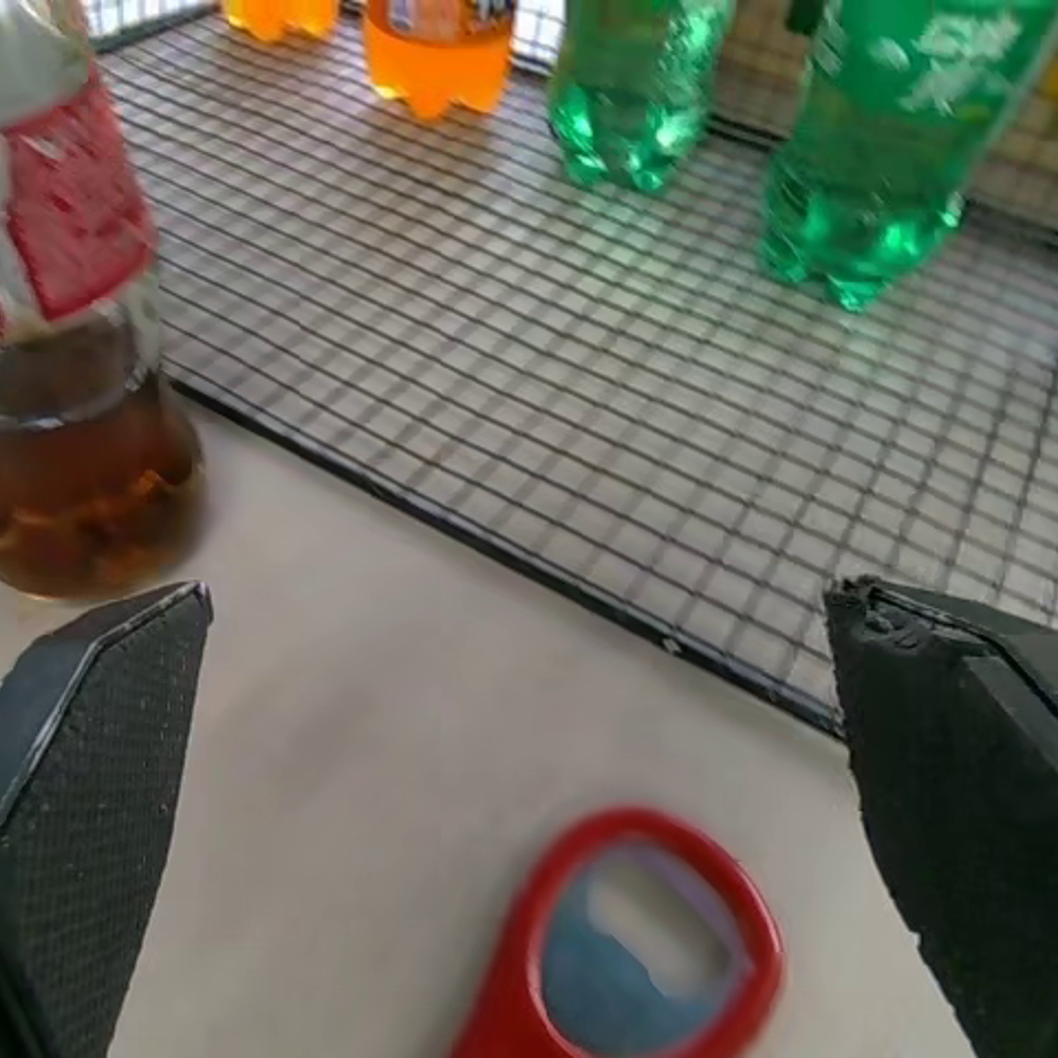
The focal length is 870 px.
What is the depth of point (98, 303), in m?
0.158
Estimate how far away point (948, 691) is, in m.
0.074
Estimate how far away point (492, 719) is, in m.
0.188
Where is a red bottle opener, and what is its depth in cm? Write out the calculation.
Pixel: (631, 970)
Opposite edges: (501, 932), (779, 932)
Size in pixels = 779 - 501 = 278 px
Actual size ≈ 5.1 cm
Distance = focal length * actual size / size in pixels = 870 * 5.1 / 278 = 16.0 cm
